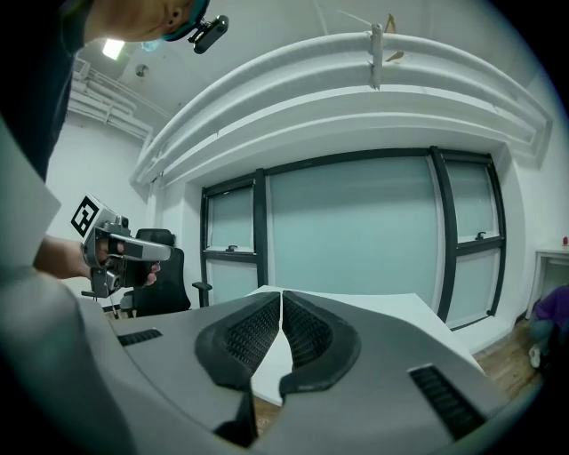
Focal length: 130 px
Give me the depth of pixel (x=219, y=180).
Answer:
1.55 m
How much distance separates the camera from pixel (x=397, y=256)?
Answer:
0.92 m
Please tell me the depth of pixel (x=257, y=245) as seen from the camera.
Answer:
1.28 m
